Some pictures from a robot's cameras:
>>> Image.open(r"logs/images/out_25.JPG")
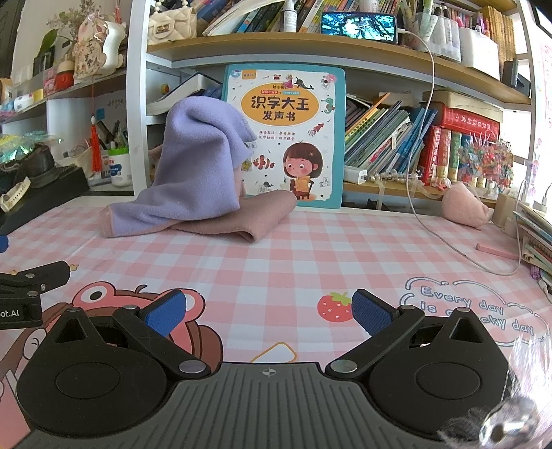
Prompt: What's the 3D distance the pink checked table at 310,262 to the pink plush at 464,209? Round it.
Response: It comes to 36 centimetres.

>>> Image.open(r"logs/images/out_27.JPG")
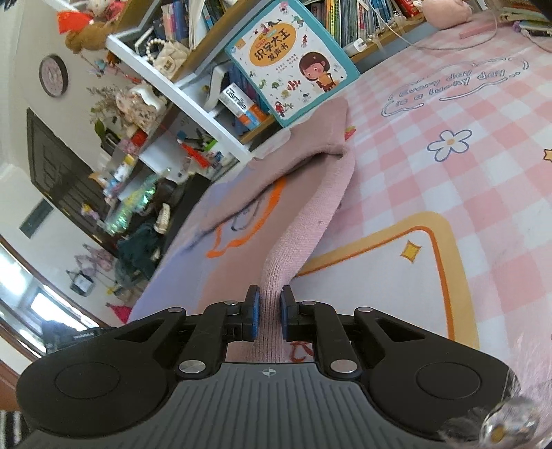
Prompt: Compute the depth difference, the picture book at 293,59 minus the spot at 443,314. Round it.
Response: Around 41 centimetres deeper.

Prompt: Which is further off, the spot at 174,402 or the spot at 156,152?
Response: The spot at 156,152 is more distant.

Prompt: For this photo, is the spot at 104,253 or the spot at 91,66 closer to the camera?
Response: The spot at 91,66 is the nearer one.

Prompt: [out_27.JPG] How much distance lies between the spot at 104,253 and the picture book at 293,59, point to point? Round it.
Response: approx 272 centimetres

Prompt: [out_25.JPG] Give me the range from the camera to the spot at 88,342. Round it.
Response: Looks like 6 centimetres.

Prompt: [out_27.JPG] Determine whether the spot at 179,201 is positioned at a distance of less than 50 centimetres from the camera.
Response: no

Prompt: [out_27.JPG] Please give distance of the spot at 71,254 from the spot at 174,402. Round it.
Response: Somewhere around 296 centimetres.

